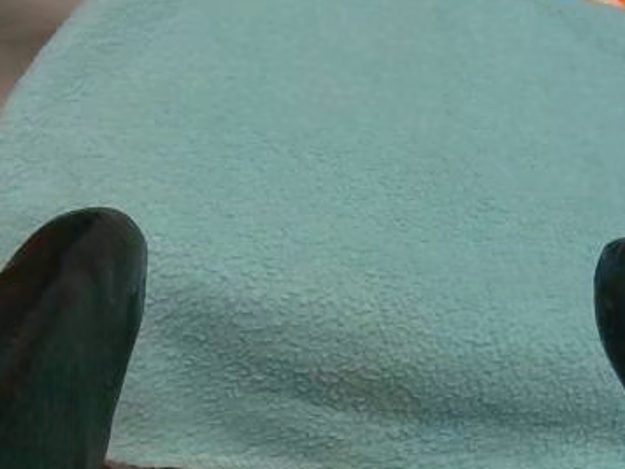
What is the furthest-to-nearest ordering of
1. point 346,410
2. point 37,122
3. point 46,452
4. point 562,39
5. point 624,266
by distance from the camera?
1. point 562,39
2. point 37,122
3. point 346,410
4. point 624,266
5. point 46,452

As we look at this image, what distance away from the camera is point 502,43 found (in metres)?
0.29

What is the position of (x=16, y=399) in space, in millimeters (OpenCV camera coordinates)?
(-26, 14, 63)

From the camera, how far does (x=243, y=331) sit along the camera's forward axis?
0.651 feet

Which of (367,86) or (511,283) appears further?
(367,86)

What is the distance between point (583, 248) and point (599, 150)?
0.05 metres

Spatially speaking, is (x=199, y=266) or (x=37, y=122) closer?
(x=199, y=266)

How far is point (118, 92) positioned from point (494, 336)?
14.1 cm

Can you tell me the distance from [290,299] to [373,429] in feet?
0.14

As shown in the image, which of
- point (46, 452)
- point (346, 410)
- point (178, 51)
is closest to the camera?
point (46, 452)

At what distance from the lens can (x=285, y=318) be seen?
0.654ft

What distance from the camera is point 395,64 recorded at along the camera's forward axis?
268 millimetres

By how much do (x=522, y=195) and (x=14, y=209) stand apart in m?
0.16

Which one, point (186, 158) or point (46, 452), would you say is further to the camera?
point (186, 158)

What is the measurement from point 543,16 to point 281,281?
18.5 centimetres

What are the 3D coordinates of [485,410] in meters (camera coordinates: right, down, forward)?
(0.049, 0.049, 0.202)

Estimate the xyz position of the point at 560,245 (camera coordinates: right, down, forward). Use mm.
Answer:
(80, 3, 227)

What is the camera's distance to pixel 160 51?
0.814 ft

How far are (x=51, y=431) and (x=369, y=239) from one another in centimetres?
15.2

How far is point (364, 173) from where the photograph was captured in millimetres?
232

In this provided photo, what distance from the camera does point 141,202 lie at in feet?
0.69

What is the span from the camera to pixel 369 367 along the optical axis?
200mm

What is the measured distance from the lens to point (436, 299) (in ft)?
0.68
